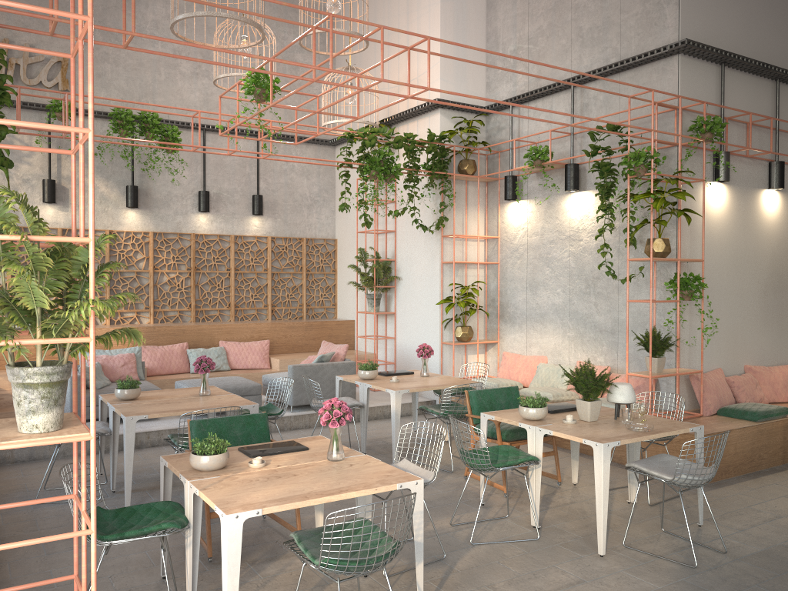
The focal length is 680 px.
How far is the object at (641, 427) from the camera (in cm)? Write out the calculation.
Edge pixels: (625, 426), (654, 428)
True size: about 22.4 cm
Size in the image = sqrt((654 - 625)^2 + (428 - 426)^2) = 29 px
Depth = focal length * true size / size in the image = 680 * 22.4 / 29 = 525.2 cm
